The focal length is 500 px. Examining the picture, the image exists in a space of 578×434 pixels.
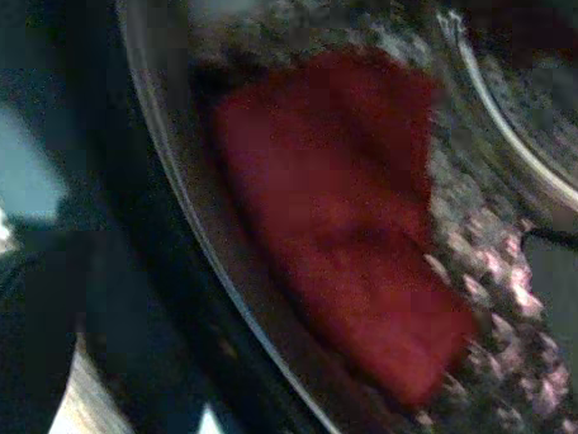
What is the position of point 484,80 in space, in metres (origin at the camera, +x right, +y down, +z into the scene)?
(0.121, -0.085, 0.312)

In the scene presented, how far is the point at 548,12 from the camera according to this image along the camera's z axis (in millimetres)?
304

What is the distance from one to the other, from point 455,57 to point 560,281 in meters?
0.25

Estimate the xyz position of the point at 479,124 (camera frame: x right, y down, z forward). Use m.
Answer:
(0.118, -0.057, 0.312)

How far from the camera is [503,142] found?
0.31 meters

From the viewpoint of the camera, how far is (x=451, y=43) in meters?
0.31

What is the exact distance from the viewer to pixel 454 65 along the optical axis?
31.3cm

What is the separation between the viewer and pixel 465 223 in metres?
0.30

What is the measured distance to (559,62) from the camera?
31.0 cm

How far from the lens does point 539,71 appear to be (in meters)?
0.31

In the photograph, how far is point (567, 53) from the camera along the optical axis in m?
0.31
